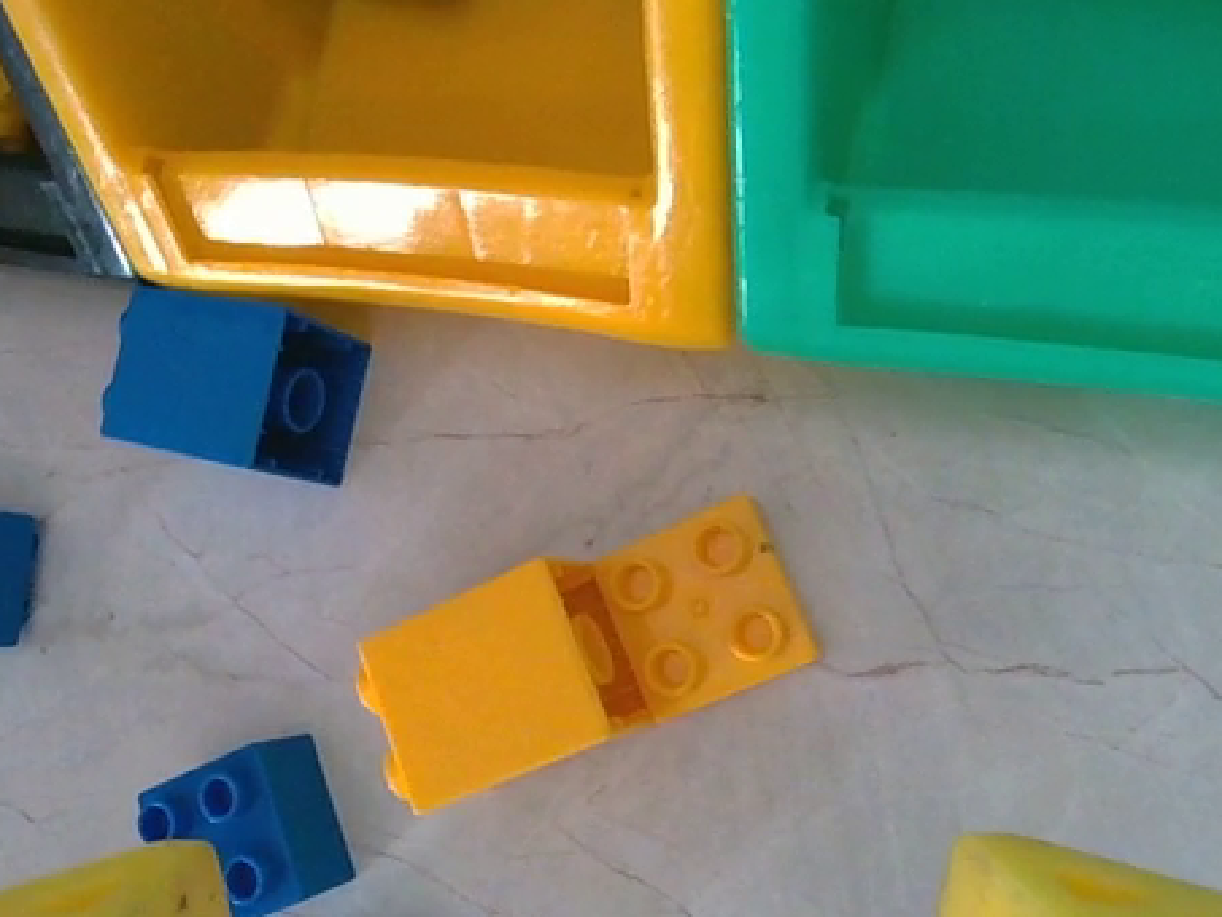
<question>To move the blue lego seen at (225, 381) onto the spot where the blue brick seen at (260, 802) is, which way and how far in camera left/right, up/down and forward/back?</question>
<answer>7 millimeters to the right; 81 millimeters down; 0 millimeters forward</answer>
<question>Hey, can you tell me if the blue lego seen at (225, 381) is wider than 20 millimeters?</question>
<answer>Yes</answer>
